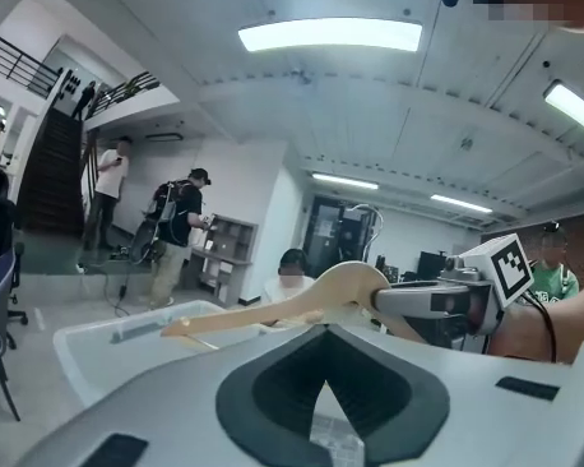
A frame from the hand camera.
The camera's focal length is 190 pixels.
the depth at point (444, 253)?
Roughly 3601mm.

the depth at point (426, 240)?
Roughly 3740mm.

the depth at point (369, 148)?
Roughly 2660mm.

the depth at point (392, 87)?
Roughly 1447mm.

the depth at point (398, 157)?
Roughly 2612mm.

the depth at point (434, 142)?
Roughly 1943mm.

